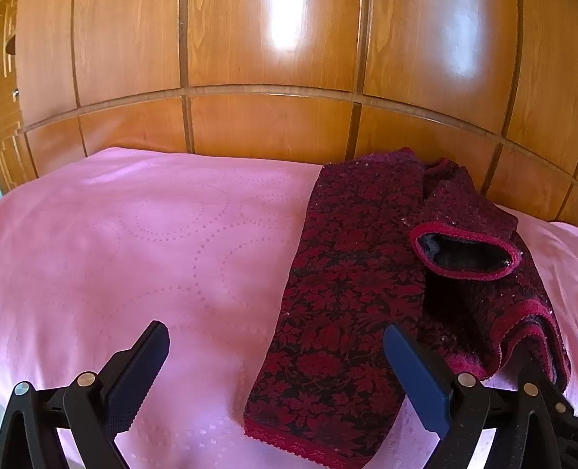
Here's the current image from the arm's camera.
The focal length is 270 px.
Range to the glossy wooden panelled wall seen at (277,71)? 464 mm from the camera.
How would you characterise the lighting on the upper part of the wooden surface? Bright, with glossy reflections
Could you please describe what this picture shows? A dark red patterned garment with sleeves lies on a pink sheet in front of a glossy wooden panelled surface, with dark gripper fingers visible at the lower edge.
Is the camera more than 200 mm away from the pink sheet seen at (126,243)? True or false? True.
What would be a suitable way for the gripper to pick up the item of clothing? Pinch a fold or edge gently
